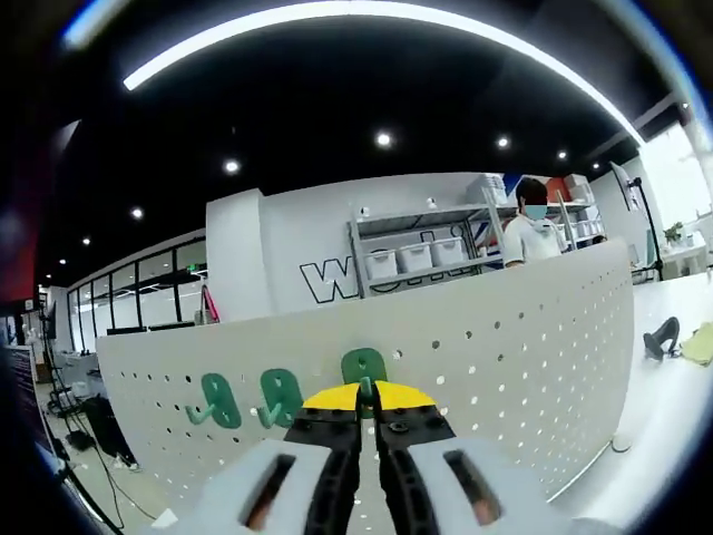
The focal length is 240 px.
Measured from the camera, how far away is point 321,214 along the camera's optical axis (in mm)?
2640

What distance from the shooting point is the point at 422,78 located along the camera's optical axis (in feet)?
5.53

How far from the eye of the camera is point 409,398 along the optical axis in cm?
8.6

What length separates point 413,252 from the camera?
209.5 cm

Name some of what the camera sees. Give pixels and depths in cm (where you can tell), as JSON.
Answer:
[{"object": "person", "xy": [533, 229]}, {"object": "white pegboard mounting plate", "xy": [501, 334], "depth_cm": 14.8}]

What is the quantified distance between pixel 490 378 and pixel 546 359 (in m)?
0.07

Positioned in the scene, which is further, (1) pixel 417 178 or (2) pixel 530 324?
(1) pixel 417 178

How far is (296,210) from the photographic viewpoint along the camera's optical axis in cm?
262.9

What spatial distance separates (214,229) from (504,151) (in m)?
4.13

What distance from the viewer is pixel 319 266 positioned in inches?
100.58

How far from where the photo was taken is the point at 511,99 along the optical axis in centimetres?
182.2

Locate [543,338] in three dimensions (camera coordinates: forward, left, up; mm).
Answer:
(152, -154, -56)

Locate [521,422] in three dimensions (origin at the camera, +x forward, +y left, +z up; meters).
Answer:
(0.140, -0.140, -0.132)

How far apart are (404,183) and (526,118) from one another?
207.5 centimetres

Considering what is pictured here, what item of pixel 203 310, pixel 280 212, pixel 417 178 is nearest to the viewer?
pixel 203 310

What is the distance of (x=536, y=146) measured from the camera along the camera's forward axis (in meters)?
2.64

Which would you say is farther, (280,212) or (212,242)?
(280,212)

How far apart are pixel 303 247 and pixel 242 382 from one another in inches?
99.64
